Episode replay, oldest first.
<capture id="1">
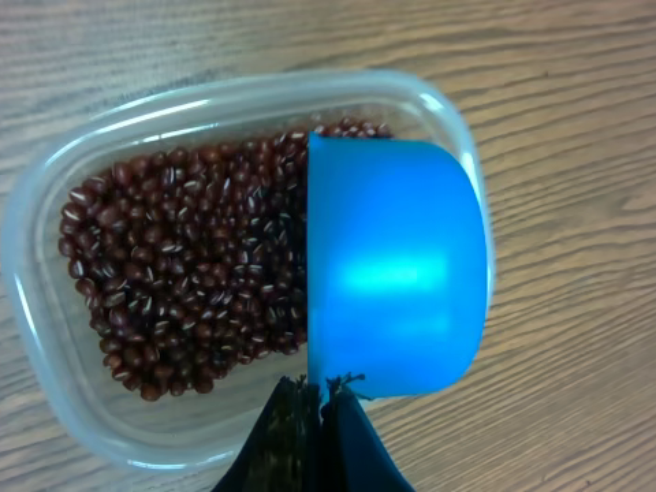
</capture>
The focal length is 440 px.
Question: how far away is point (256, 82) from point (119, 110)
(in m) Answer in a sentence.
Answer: Point (119, 110) and point (256, 82) are 0.061 m apart.

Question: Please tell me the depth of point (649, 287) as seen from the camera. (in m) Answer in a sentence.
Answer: The camera depth at point (649, 287) is 0.311 m.

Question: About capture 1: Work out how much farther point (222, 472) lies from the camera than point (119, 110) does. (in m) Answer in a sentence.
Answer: Along the optical axis, point (222, 472) is offset behind point (119, 110) by 0.033 m.

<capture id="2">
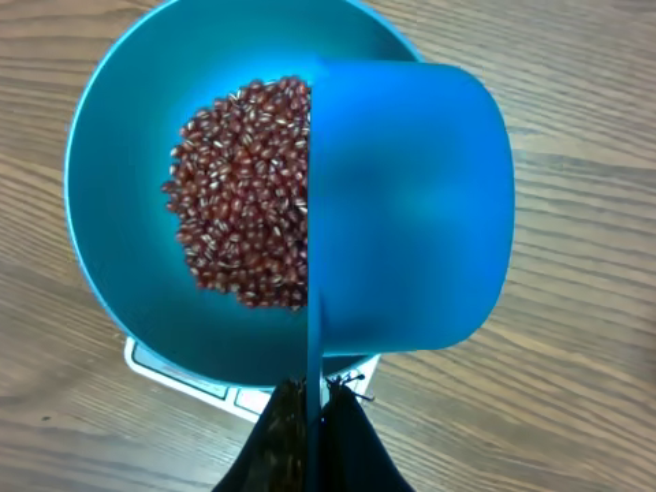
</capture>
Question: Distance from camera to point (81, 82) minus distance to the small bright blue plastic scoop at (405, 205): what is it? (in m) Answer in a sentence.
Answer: Along the optical axis, point (81, 82) is offset behind the small bright blue plastic scoop at (405, 205) by 0.196 m.

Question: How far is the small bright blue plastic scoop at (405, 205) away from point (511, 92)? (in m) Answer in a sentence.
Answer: Taking depth into account, the small bright blue plastic scoop at (405, 205) and point (511, 92) are 0.209 m apart.

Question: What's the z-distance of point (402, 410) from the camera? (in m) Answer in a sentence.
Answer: The z-distance from the camera to point (402, 410) is 0.285 m.

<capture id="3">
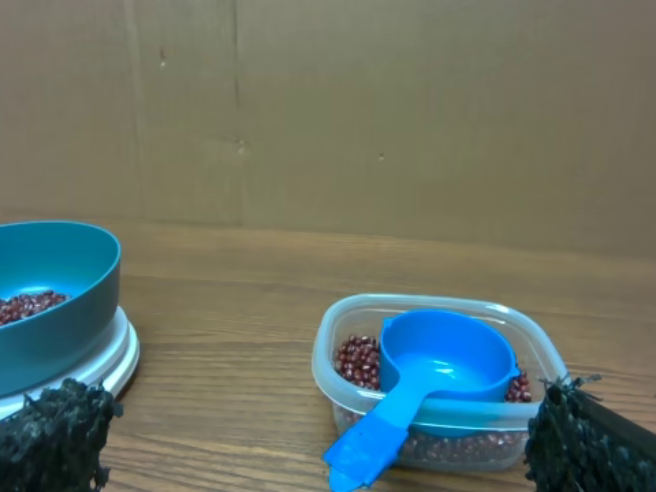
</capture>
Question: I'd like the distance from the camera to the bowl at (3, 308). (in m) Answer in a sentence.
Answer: The bowl at (3, 308) lies at roughly 0.340 m from the camera.

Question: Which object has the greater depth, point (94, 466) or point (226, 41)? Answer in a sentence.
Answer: For point (94, 466) versus point (226, 41), the deeper object is point (226, 41).

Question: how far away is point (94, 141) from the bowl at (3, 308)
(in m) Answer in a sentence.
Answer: A string stretched from the bowl at (3, 308) to point (94, 141) would measure 0.350 m.

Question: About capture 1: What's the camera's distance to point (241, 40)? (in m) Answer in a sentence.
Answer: Point (241, 40) lies at roughly 0.203 m from the camera.

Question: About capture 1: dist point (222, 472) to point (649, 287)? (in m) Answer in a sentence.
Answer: The real-world distance between point (222, 472) and point (649, 287) is approximately 0.306 m.

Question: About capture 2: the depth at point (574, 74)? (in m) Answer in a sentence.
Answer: The camera depth at point (574, 74) is 0.256 m.

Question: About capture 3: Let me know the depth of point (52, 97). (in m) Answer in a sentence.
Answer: Point (52, 97) appears at a camera distance of 0.600 m.

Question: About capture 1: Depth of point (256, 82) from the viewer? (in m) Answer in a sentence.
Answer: The z-distance from the camera to point (256, 82) is 0.207 m.

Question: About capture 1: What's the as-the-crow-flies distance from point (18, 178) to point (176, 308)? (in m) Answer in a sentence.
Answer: The straight-line distance between point (18, 178) and point (176, 308) is 0.088 m.

